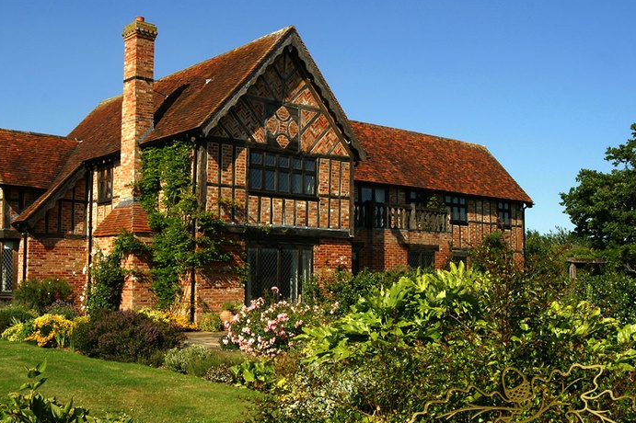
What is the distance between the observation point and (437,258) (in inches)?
1144

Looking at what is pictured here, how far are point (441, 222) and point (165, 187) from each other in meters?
12.7

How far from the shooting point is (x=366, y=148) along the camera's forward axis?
1191 inches

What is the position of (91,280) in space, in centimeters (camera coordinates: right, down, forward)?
(-732, 224, 2284)

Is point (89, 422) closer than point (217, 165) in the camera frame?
Yes

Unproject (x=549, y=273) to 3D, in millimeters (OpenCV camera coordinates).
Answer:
(1737, 469, 5442)

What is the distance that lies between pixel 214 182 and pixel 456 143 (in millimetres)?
18154

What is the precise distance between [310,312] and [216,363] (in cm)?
213

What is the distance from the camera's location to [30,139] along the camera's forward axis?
2618 centimetres

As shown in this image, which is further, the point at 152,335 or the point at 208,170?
the point at 208,170

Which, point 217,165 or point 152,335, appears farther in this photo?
point 217,165

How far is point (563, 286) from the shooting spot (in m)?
5.51

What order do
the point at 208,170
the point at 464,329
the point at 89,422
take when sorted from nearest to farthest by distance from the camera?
the point at 89,422 < the point at 464,329 < the point at 208,170

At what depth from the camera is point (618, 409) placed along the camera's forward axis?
4.39 meters

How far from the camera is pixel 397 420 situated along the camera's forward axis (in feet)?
16.4

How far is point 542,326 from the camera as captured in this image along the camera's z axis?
503 centimetres

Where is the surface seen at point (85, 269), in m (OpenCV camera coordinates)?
(-7.62, 1.91, 23.12)

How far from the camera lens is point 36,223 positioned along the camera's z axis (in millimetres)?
22682

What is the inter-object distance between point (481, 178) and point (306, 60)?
14191 mm

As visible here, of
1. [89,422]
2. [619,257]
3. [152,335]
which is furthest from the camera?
[619,257]

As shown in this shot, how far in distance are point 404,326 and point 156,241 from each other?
15452mm

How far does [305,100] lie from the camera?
22.5 meters

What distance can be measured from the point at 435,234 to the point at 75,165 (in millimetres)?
14081
